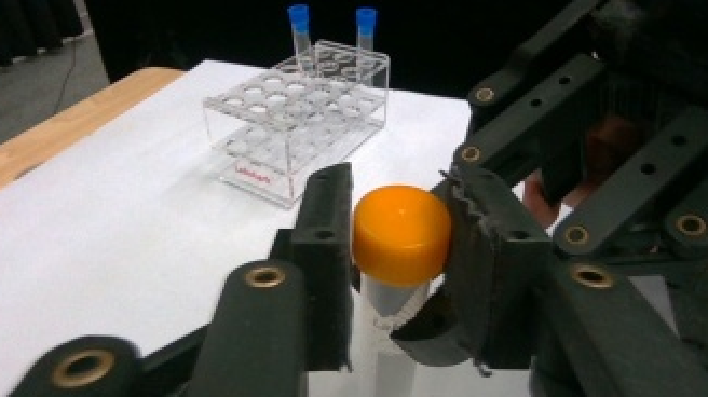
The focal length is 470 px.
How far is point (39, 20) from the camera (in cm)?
213.7
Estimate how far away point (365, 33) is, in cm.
40.4
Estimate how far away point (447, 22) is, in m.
0.91
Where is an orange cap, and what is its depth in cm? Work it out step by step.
Location: (400, 234)
Endpoints: (401, 186), (401, 285)
Size in pixels = 285 − 186 = 99 px
Actual size ≈ 2.0 cm
Depth = focal length × actual size / size in pixels = 470 × 2.0 / 99 = 9.5 cm
